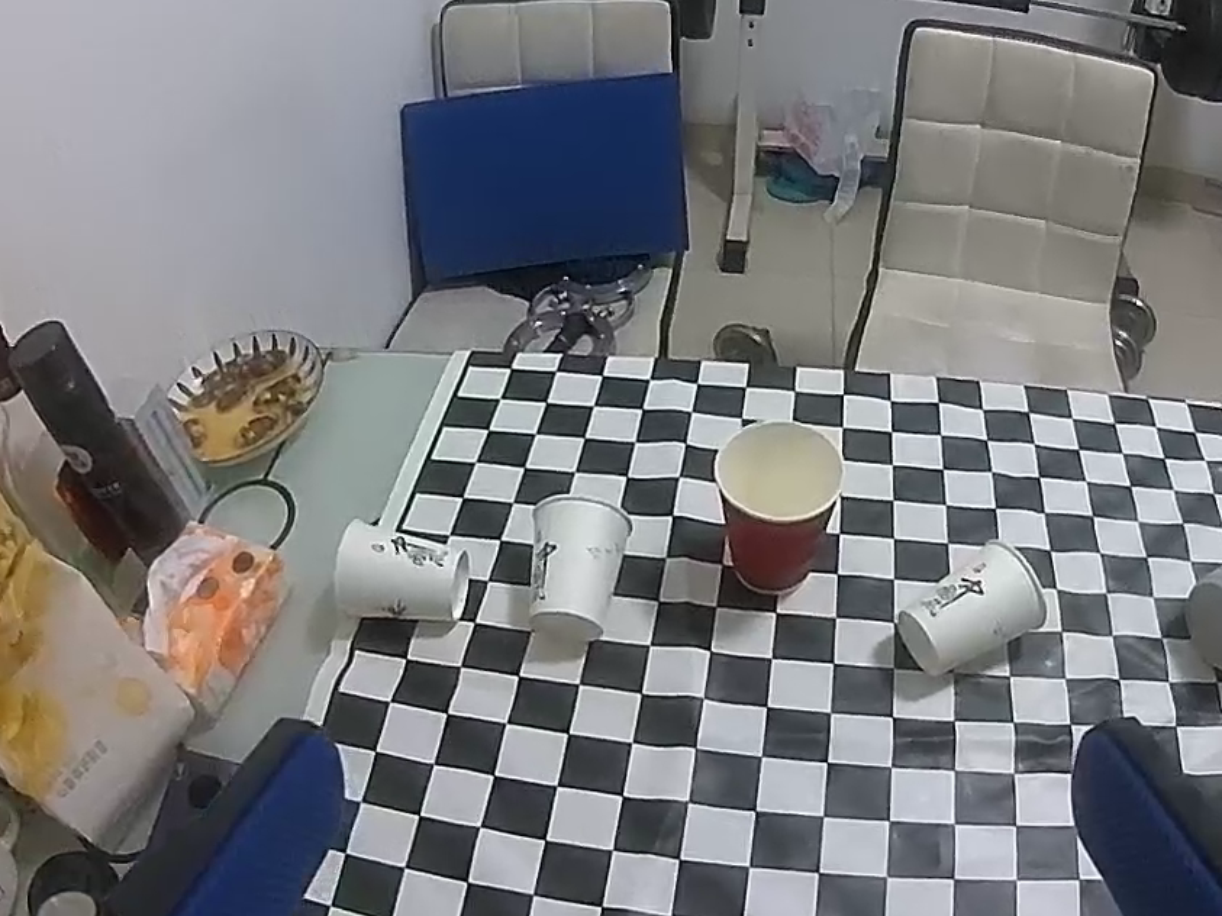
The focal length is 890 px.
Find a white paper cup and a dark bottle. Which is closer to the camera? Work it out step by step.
White paper cup: pixel (577, 565), depth ≈ 60.3 cm
Dark bottle: pixel (96, 447), depth ≈ 53.4 cm
Compare the depths: 53.4 < 60.3
Closer: dark bottle
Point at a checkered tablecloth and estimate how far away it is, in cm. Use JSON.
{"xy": [697, 860], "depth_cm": 51.9}
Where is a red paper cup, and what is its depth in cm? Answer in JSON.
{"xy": [777, 508], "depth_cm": 58.8}
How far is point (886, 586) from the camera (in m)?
0.66
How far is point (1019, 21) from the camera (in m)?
1.96
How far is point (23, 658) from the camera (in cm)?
46.0
